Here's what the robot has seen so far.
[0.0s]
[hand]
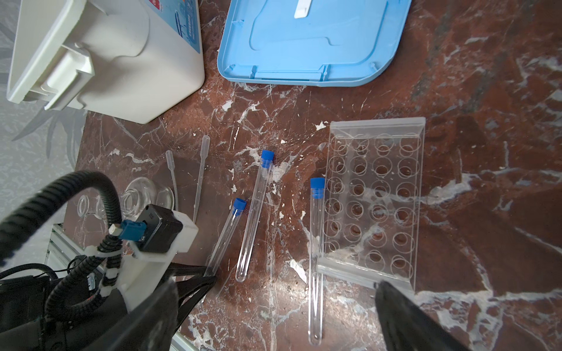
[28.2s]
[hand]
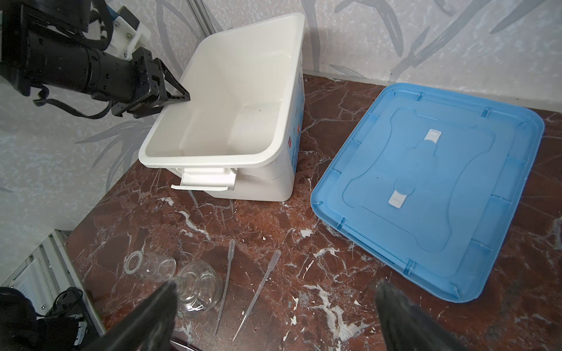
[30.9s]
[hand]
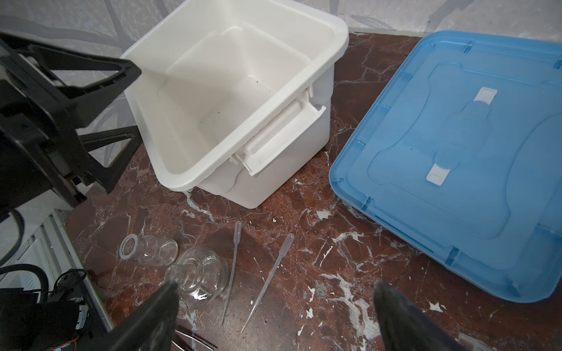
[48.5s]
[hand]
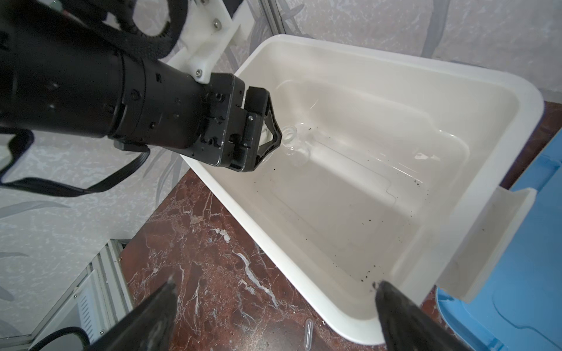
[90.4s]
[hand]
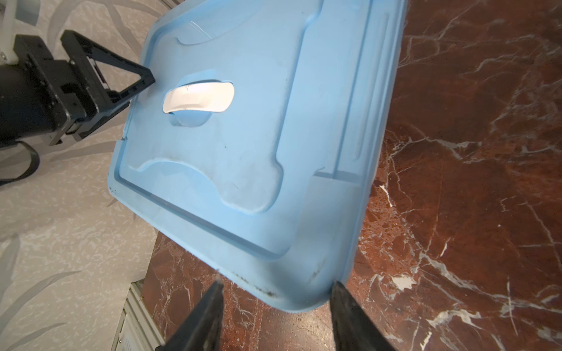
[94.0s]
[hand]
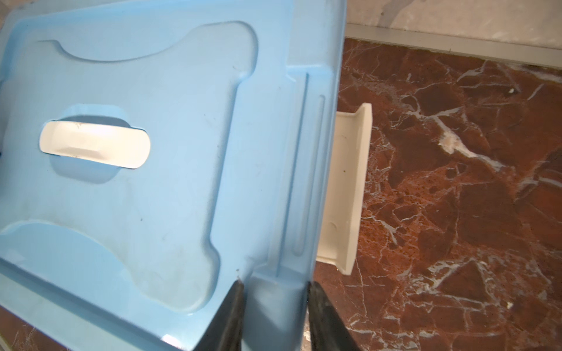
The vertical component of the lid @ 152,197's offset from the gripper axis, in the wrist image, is 2 cm up.
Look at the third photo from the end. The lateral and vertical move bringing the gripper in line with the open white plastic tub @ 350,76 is 11 cm to the right and 8 cm up.
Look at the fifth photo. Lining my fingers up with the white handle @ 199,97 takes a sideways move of 7 cm to the left.
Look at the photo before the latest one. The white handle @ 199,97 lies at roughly 18 cm from the camera.
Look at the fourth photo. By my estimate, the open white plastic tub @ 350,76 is 27 cm from the camera.
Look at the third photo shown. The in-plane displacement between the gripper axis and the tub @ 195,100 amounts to 16 cm to the left and 3 cm up.
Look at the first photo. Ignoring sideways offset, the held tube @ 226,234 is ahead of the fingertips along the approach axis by 16 cm.
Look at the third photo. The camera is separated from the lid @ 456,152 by 27 cm.
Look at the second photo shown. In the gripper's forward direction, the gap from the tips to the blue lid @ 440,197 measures 20 cm.
